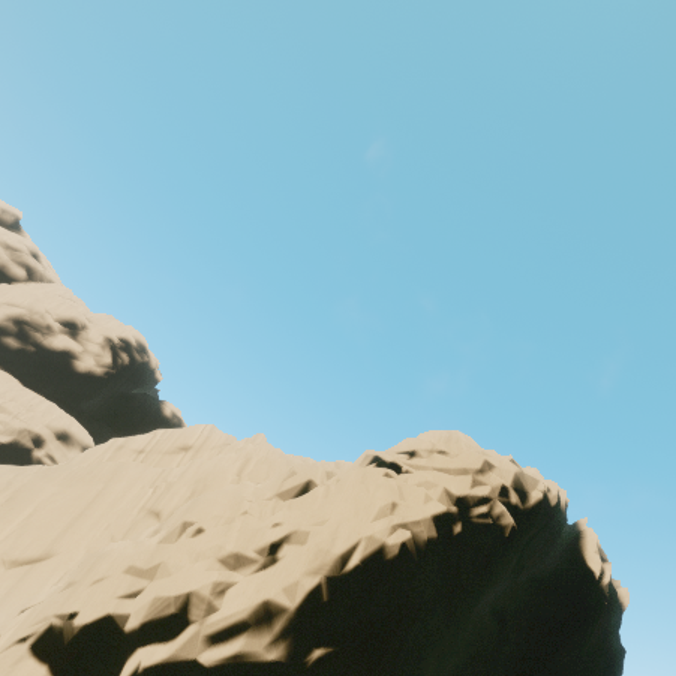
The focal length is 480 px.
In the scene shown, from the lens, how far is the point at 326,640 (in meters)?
12.4

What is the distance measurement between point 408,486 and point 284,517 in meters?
4.50

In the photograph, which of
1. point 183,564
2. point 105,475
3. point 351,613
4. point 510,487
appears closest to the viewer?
point 351,613

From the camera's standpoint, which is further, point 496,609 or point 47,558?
point 47,558

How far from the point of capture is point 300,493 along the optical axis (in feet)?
58.9

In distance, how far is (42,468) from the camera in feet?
104

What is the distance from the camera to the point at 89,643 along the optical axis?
45.1 feet

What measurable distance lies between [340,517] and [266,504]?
11.3 feet

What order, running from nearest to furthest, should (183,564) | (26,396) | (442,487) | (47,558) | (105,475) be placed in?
(183,564)
(442,487)
(47,558)
(105,475)
(26,396)

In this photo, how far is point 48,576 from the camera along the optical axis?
2055cm

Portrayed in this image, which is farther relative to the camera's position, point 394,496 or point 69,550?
point 69,550

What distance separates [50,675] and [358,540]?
378 inches

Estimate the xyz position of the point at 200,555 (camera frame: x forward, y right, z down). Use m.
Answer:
(14.89, -4.30, 6.99)

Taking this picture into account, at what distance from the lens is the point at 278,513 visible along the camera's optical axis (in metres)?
15.4

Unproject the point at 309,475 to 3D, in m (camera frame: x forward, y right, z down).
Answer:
(18.22, -1.04, 5.48)

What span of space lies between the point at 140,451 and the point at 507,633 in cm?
2838

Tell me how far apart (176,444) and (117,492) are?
348 inches

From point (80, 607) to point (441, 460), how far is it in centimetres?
1290

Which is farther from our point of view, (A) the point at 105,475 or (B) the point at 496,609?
(A) the point at 105,475

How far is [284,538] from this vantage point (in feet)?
47.7

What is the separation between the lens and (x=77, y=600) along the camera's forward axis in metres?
14.4

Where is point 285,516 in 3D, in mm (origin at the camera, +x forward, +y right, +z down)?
(15267, -1659, 5929)

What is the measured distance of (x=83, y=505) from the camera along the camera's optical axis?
25.9 metres
